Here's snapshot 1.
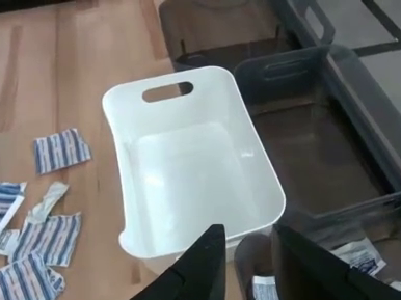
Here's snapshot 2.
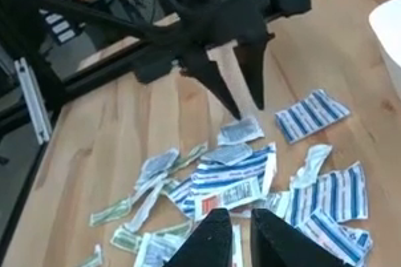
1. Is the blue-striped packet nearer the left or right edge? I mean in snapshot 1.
Left.
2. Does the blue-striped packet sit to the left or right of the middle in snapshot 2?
Right.
